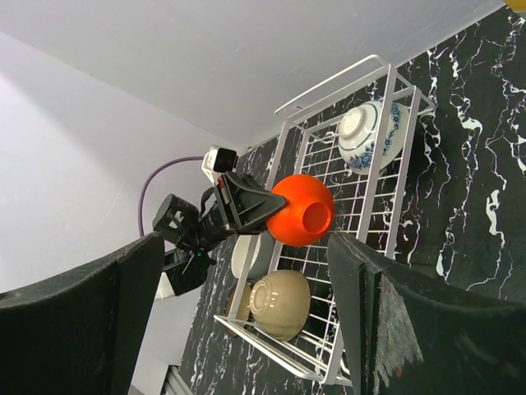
**Question:** 0.04 metres wide hole, the tan bowl at (280, 296) pass or not
a. Yes
b. No
**Answer:** b

**Question:** Guess how far the rack is from the lens.
a. 0.717 metres
b. 0.376 metres
**Answer:** b

**Question:** Work out how far the white bowl at (358, 125) is from the camera's viewpoint.
a. 1.360 metres
b. 0.778 metres
c. 0.445 metres
**Answer:** c

